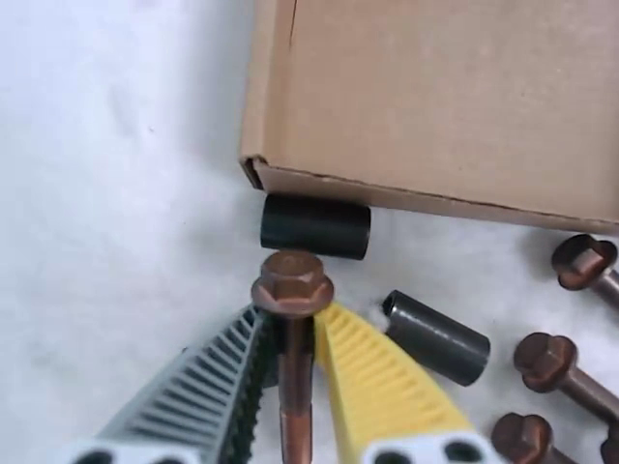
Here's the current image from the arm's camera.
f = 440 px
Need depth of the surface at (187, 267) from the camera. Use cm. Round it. 15 cm
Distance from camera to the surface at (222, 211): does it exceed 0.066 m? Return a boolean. True
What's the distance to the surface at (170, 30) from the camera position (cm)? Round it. 17 cm
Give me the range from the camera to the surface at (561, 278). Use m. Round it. 0.15 m
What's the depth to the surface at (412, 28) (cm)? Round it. 16 cm
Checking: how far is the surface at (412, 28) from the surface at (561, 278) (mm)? 104 mm
